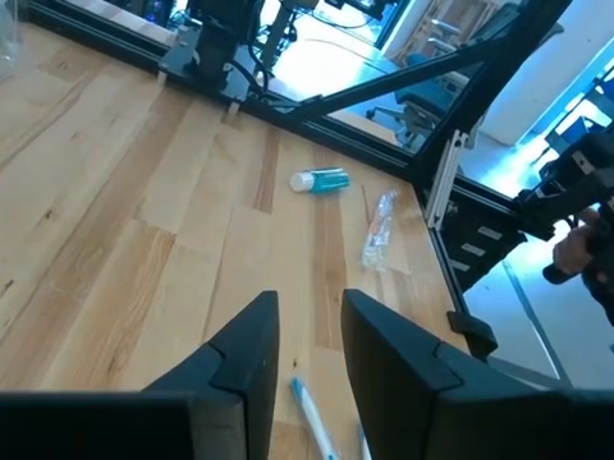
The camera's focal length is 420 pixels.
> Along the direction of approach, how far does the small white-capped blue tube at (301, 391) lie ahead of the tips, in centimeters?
The gripper's remaining advance to be level with the small white-capped blue tube at (301, 391) is 15.1cm.
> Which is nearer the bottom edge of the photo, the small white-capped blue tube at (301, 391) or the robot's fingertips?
The small white-capped blue tube at (301, 391) is nearer the bottom of the photo than the robot's fingertips.
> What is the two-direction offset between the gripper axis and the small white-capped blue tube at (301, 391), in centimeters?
In the tool frame, pointing the fingers straight at the small white-capped blue tube at (301, 391) calls for a shift of 0.8cm to the right and 15.8cm down.
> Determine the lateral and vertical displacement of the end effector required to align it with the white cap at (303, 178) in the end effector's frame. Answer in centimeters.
The sideways and vertical offset from the gripper's axis to the white cap at (303, 178) is 2.2cm to the right and 5.4cm down.
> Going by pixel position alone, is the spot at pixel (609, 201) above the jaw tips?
Yes.
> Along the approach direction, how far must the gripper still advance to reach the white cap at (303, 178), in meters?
Moving straight along its axis, the tool tip reaches the level of the white cap at (303, 178) after 0.405m.
